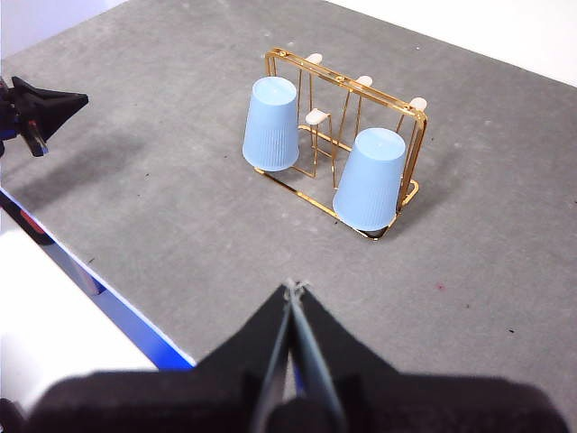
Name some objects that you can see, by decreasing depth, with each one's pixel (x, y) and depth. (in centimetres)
- gold metal cup rack: [316, 131], 56.5 cm
- light blue plastic cup: [270, 143], 51.5 cm
- light blue plastic cup: [365, 198], 47.4 cm

